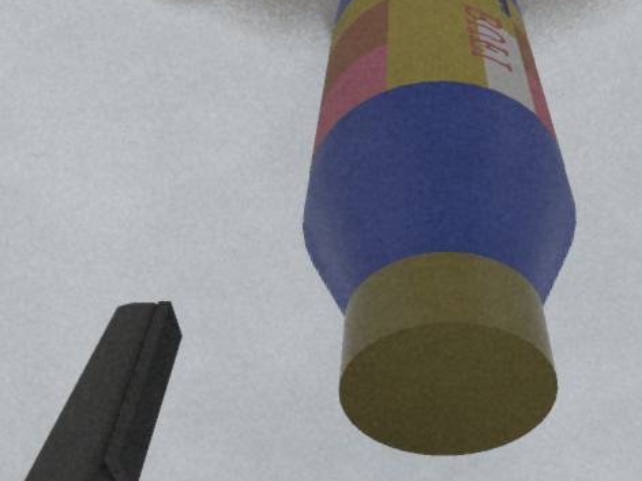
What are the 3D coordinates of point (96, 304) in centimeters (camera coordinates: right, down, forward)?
(-7.7, 2.2, 25.7)

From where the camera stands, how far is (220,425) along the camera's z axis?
0.301 meters

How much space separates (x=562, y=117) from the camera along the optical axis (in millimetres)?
192

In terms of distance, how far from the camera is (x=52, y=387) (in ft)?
0.957

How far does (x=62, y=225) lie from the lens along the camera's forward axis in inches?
9.22

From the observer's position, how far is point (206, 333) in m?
0.263

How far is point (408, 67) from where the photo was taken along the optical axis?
121 millimetres

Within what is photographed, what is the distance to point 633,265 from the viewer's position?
224mm

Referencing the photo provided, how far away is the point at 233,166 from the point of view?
8.39 inches
